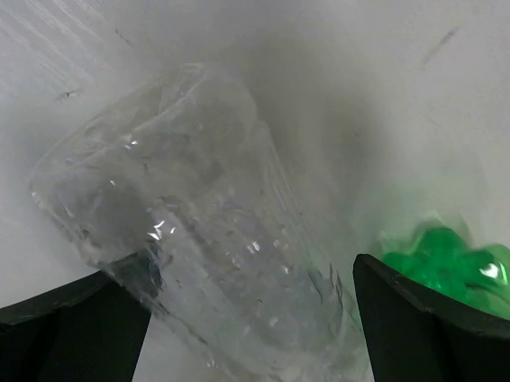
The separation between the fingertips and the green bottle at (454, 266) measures 3 in.
